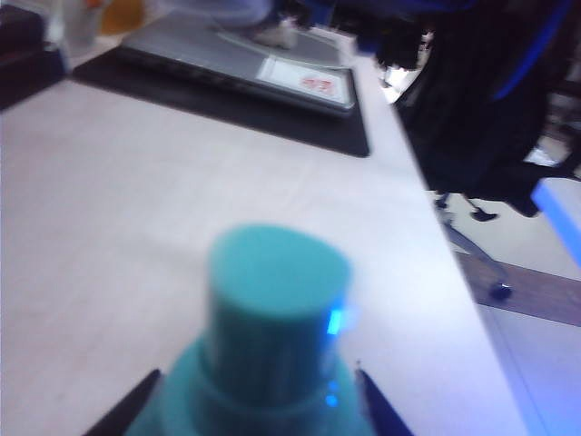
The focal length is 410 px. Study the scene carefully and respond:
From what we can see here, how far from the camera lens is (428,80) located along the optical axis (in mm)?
1060

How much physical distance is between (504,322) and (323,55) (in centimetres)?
104.0

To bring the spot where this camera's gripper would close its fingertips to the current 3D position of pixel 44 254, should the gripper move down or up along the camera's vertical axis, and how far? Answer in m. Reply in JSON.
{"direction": "up", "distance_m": 0.022}

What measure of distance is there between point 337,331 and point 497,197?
0.94 metres

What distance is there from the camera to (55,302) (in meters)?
0.17

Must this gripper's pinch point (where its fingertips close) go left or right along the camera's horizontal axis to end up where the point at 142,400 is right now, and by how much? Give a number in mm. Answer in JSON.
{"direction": "left", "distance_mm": 22}

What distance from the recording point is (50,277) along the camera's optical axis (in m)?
0.17

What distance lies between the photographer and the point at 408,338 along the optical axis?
0.20 m

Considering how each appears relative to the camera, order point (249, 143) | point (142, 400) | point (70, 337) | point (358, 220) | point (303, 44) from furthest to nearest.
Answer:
point (303, 44) > point (249, 143) > point (358, 220) > point (70, 337) > point (142, 400)

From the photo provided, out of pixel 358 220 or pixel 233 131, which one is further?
pixel 233 131

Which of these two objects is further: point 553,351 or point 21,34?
point 553,351

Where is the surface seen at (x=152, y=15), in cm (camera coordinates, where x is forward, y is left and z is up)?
(50.2, 17.7, 24.6)

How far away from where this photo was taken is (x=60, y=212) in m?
0.21

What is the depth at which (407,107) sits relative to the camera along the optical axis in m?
1.16

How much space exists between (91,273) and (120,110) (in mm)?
176

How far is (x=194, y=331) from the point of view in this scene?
0.17 meters

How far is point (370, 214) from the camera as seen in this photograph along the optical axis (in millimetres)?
284

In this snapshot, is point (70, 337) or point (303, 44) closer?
point (70, 337)

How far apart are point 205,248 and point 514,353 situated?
1164mm

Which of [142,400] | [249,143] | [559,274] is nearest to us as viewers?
[142,400]

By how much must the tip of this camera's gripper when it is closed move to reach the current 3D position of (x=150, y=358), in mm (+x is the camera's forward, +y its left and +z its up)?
(61, 47, -15)

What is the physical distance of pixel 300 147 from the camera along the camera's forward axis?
0.34 m

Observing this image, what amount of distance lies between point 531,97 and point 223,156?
0.83 m

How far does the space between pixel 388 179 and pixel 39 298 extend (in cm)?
25.4

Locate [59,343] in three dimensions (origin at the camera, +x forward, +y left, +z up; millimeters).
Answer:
(152, 87, -46)

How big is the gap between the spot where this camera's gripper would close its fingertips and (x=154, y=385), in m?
0.02

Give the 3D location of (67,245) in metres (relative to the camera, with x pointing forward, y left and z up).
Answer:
(0.192, 0.107, -0.012)
